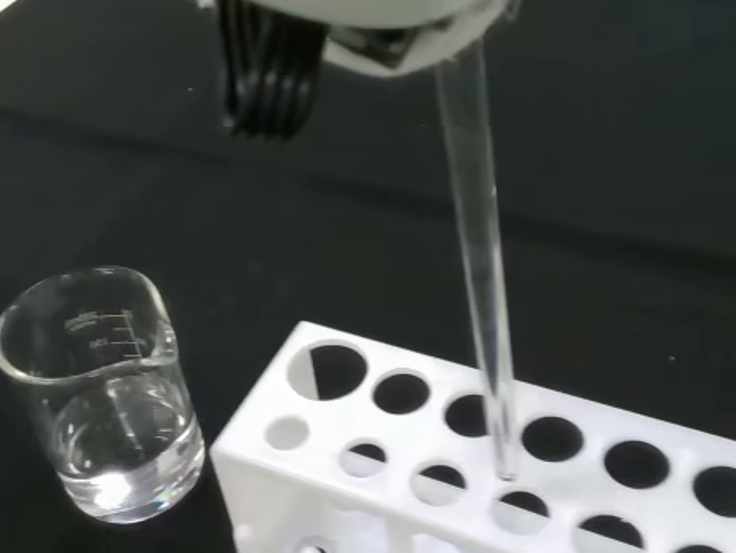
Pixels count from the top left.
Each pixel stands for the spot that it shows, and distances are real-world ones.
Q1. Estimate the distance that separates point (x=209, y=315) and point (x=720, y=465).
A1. About 11.4 inches

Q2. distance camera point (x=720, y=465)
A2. About 12.9 inches

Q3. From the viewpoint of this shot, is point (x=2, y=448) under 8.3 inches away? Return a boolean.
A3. False

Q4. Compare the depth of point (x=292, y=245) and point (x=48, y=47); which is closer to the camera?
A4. Point (x=292, y=245)

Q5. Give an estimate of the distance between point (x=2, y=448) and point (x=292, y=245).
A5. About 7.6 inches

